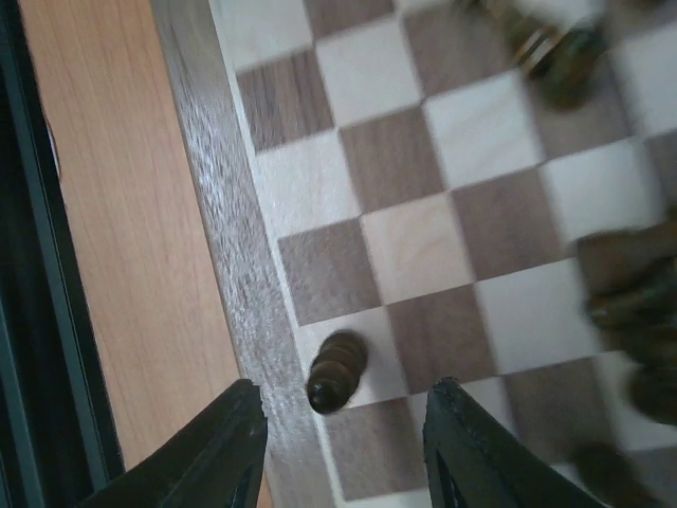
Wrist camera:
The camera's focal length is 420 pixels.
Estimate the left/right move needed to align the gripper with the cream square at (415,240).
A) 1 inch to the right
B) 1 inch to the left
A
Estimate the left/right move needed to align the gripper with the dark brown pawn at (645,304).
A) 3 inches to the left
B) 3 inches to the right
B
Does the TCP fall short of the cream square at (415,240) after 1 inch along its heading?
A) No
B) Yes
B
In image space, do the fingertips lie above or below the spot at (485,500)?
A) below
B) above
B
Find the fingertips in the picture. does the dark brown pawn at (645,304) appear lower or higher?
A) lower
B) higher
B
